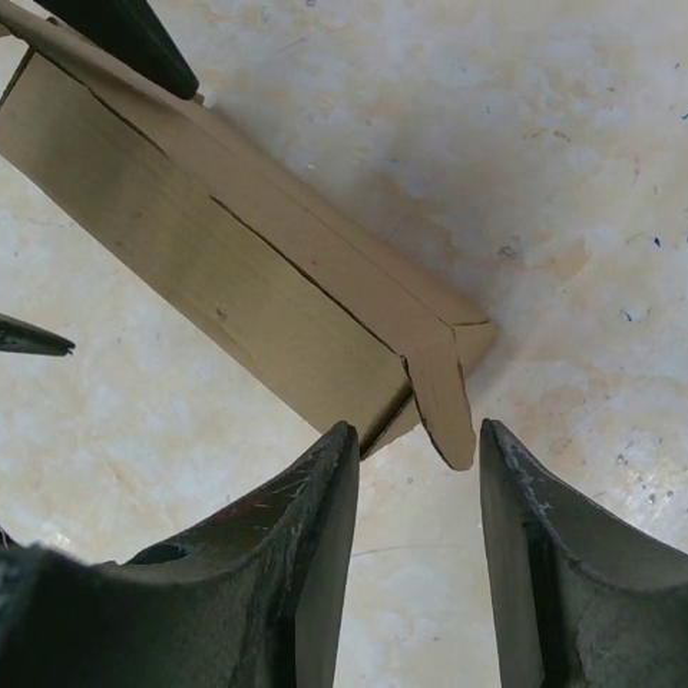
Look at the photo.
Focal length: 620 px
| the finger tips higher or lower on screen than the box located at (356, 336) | Lower |
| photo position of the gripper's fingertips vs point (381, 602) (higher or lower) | Higher |
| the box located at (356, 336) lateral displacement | Left: 2 centimetres |
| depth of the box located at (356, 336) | 19 centimetres |
